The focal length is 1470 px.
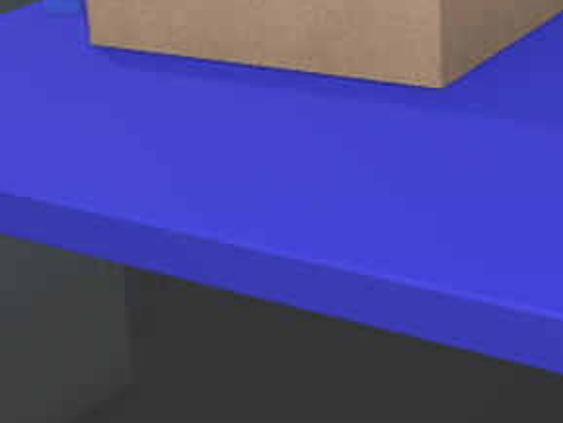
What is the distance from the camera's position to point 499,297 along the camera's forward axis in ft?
1.959

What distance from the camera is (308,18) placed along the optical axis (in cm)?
88.0

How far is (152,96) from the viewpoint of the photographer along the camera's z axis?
87.4cm

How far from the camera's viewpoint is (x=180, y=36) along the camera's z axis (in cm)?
93.8

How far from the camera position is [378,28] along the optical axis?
0.856 m

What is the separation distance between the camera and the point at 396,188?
71.5 cm

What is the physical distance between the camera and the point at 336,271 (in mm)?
639

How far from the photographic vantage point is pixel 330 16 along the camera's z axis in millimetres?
871
